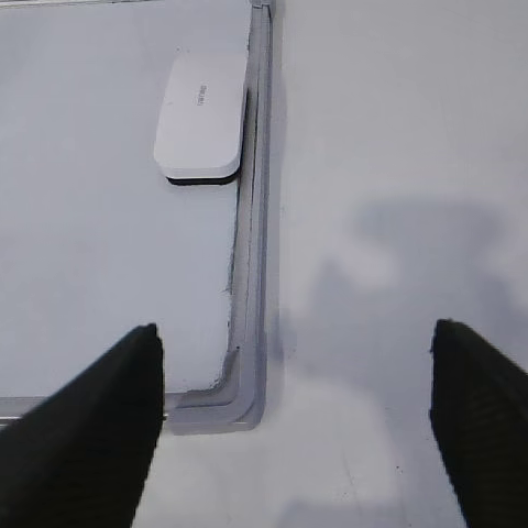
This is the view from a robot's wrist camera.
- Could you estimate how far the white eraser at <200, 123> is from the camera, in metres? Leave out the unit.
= 0.398
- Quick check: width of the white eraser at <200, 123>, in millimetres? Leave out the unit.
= 62
